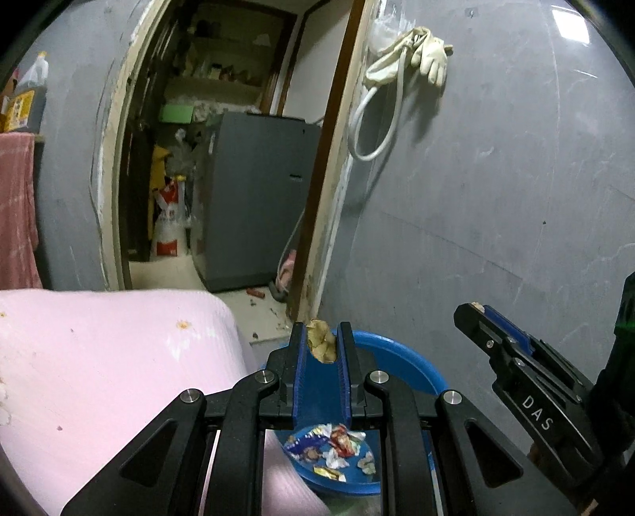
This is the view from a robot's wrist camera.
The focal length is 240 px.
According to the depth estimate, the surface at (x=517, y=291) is 42.9 cm from the camera.
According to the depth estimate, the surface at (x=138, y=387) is 12.7 cm from the camera.
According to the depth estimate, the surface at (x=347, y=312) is 96.5 cm from the camera.
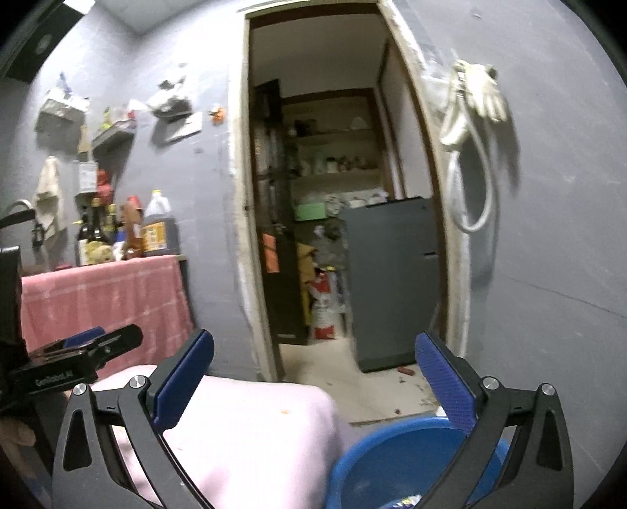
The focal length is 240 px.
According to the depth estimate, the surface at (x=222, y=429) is 25.3 cm from the camera.
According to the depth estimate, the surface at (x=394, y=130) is 165.6 cm from the camera.
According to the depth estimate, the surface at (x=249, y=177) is 79.8 cm from the camera.
